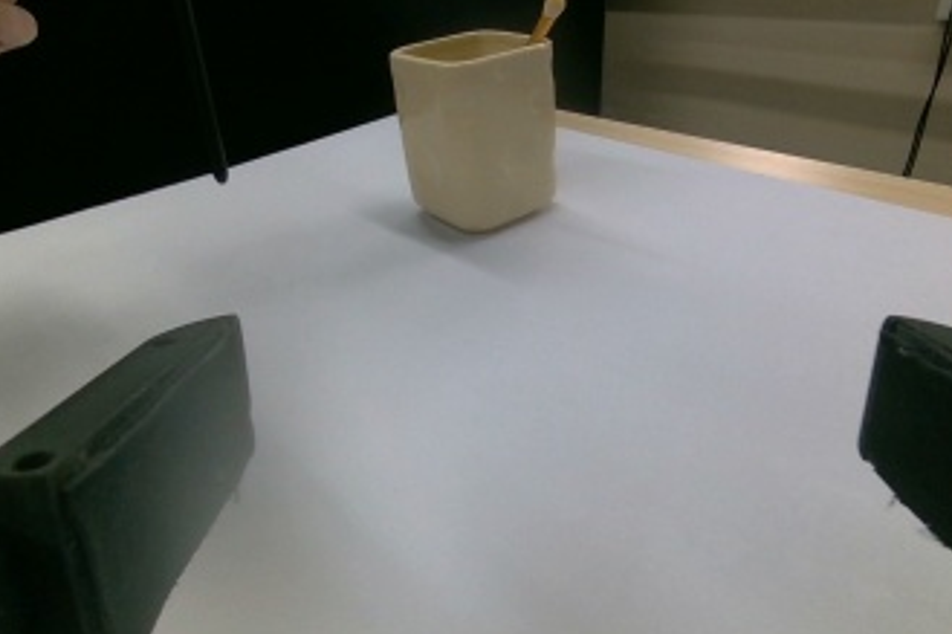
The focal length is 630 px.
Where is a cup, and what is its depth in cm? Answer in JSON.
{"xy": [473, 128], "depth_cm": 37.0}
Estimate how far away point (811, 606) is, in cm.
18.4
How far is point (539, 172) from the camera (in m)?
0.408
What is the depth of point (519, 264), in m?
0.375
